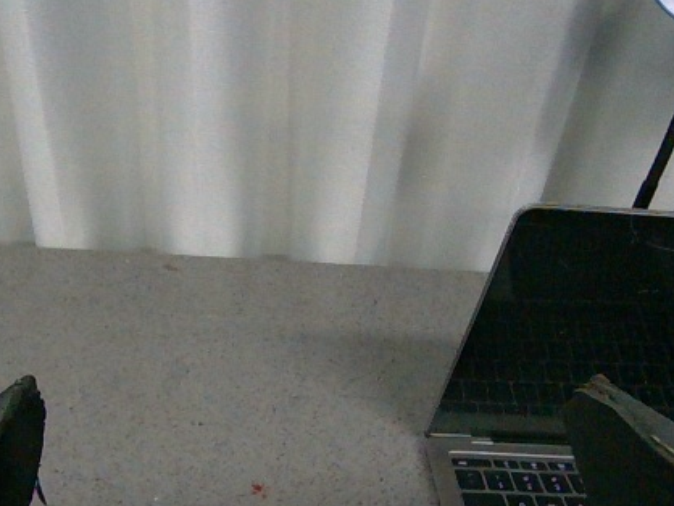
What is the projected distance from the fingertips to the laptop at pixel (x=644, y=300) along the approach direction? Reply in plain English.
Counting only the direction the gripper points, the laptop at pixel (x=644, y=300) is ahead of the jaw tips by 21.7 centimetres.
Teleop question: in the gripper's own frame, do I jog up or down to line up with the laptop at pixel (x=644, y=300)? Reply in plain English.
In the gripper's own frame, the vertical direction toward the laptop at pixel (x=644, y=300) is down.
